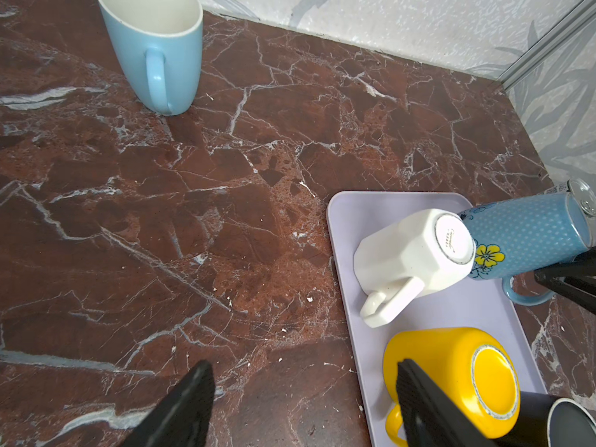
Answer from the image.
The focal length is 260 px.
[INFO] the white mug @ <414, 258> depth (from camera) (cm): 24.2
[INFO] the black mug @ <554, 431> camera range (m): 0.220
